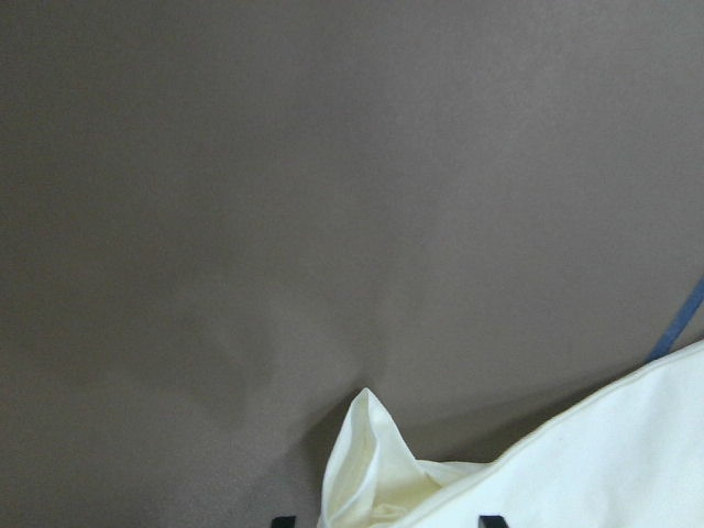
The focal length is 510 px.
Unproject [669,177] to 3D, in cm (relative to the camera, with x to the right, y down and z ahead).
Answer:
(13.7, -3.9, 22.0)

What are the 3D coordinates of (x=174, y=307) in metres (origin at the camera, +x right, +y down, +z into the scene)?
(-0.058, 0.013, 0.167)

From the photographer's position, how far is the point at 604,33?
0.646ft

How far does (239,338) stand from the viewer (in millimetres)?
176

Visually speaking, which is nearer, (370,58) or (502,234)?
(370,58)

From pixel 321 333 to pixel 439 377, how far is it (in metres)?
0.053

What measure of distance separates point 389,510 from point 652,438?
14.7 centimetres

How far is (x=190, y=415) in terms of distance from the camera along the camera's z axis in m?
0.175

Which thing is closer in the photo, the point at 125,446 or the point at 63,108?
the point at 63,108

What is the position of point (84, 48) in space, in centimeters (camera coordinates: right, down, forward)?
(-7.7, -6.3, 14.6)

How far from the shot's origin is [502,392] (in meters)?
0.214

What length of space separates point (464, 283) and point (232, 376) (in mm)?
93

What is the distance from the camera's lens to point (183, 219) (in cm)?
16.3

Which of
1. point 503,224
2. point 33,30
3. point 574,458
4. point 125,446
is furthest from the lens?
point 574,458

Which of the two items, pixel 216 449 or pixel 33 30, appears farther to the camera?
pixel 216 449

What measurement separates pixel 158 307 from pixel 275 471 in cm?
7.5

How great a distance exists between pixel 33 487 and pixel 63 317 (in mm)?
58

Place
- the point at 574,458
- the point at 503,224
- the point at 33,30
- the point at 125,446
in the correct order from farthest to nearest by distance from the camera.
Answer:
the point at 574,458
the point at 503,224
the point at 125,446
the point at 33,30

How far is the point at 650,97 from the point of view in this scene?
0.209 metres

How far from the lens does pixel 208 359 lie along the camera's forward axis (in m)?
0.174

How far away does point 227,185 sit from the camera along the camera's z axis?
0.541 ft

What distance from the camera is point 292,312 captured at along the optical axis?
18.0 centimetres

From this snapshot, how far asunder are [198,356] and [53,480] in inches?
2.36
